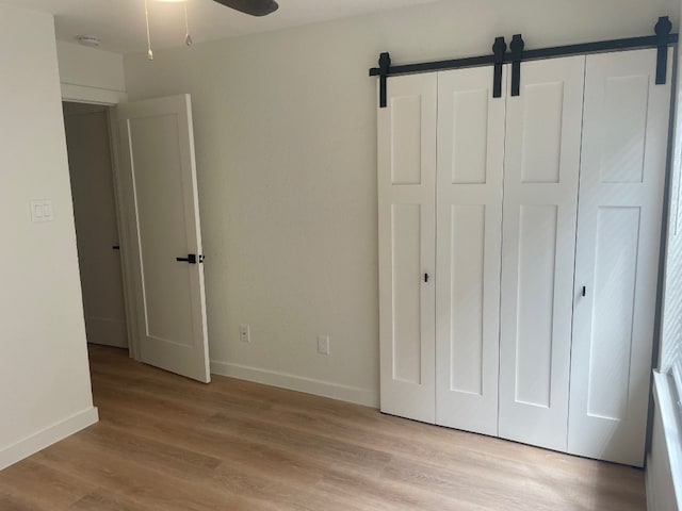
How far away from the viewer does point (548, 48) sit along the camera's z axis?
2.44 m

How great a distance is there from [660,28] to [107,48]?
132 inches

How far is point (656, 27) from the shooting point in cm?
220

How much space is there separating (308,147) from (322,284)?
2.90 ft

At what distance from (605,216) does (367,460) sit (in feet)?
5.59

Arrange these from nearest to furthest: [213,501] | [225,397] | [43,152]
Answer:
[213,501] → [43,152] → [225,397]

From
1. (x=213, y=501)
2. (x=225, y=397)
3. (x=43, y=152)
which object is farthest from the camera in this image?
(x=225, y=397)

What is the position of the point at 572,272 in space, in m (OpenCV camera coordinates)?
(1.15, 0.08, 2.51)

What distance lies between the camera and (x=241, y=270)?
141 inches

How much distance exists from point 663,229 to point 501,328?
35.3 inches

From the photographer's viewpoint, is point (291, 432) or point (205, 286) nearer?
point (291, 432)

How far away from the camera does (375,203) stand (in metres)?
3.01

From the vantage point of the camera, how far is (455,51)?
8.79 feet

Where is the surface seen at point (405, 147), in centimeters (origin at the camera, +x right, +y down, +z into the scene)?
(36, -60, 282)

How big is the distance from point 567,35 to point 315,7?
131 cm

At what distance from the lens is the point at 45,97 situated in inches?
109

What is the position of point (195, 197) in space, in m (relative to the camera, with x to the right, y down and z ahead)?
(-0.99, -0.40, 3.43)

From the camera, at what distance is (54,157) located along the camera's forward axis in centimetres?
282

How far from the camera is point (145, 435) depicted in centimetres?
292

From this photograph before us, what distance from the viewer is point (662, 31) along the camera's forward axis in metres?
2.19

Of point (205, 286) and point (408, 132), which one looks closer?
point (408, 132)

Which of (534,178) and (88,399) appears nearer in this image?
(534,178)

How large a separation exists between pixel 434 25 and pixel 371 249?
1.30m
